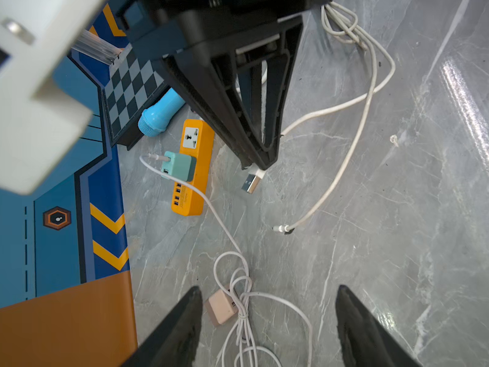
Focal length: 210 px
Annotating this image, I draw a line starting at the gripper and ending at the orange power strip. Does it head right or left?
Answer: left
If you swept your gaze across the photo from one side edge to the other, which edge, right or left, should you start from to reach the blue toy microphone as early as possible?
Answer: left
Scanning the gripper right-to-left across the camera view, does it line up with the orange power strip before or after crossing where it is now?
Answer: after
